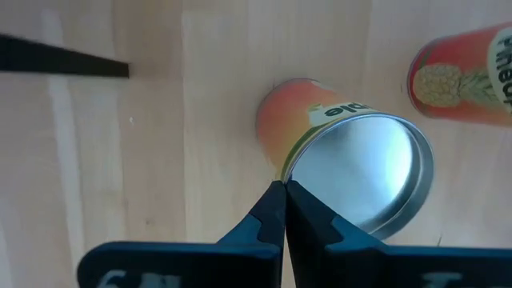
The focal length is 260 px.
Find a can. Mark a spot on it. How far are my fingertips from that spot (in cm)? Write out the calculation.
Where the fingertips would meet: at (282, 191), depth ≈ 11.0 cm
Can: at (459, 78), depth ≈ 16.3 cm
Forward = object depth − fingertip depth = 16.3 − 11.0 = 5.3 cm
Right of the fingertips ≈ 11.8 cm
Down from the fingertips ≈ -6.2 cm
Distance = √(forward² + right² + down²) = √(5.3² + 11.8² + (-6.2)²) = 14.3 cm
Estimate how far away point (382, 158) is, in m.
0.119
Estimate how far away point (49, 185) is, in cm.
20.0
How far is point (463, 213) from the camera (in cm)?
24.3
